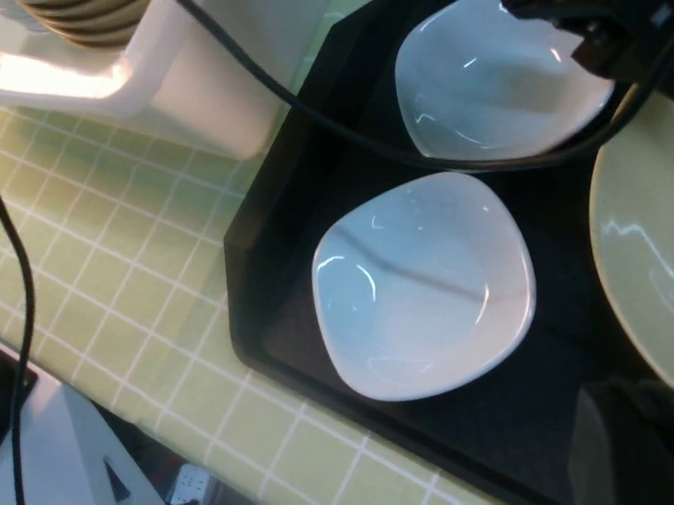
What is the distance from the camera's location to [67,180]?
0.580 metres

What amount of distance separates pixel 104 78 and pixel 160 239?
16.9 centimetres

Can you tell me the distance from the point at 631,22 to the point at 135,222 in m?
0.404

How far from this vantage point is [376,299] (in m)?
0.398

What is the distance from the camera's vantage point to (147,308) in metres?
0.489

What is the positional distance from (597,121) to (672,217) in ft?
0.291

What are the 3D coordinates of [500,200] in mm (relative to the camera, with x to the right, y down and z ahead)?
(94, -30, 359)

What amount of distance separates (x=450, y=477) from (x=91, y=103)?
0.931ft

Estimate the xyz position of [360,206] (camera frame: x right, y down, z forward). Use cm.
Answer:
(1.5, -2.8, 39.4)

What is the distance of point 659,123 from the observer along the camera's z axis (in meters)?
0.292

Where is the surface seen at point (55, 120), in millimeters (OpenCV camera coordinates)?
(-258, -121, 615)

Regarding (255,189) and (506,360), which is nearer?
(506,360)

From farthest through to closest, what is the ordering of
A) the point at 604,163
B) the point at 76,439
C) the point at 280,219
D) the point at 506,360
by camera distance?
the point at 76,439, the point at 280,219, the point at 506,360, the point at 604,163

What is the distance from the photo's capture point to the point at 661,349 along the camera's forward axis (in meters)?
0.264

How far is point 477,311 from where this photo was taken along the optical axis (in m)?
0.364

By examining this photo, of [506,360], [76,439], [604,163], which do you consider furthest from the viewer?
[76,439]

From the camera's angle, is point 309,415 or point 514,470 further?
point 309,415

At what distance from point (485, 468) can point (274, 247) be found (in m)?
0.197

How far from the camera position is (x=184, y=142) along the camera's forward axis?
0.511 m

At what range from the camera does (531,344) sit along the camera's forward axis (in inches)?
13.71

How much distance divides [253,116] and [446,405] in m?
0.248

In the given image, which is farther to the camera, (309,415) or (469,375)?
(309,415)

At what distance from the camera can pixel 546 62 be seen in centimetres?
39.7
